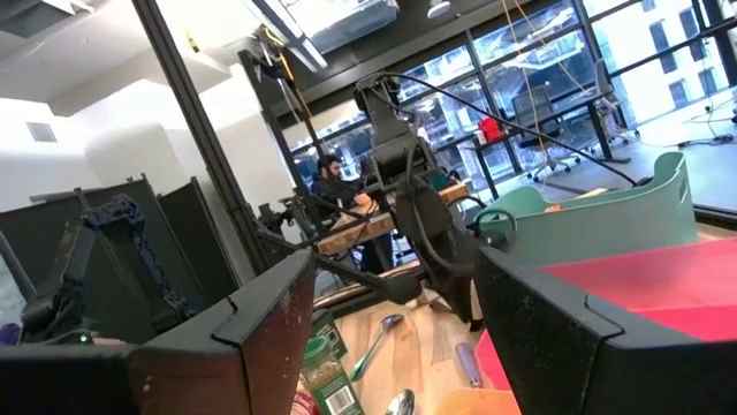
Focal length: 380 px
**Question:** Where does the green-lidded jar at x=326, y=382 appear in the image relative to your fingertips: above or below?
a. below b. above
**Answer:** a.

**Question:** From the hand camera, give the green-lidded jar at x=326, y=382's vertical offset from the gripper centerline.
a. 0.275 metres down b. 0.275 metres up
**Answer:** a.

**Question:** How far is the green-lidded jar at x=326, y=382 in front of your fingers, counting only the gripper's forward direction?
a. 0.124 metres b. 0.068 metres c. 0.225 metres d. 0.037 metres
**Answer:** c.

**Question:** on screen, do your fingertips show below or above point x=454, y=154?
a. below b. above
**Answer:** a.

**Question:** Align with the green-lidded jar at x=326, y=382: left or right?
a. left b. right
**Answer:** a.

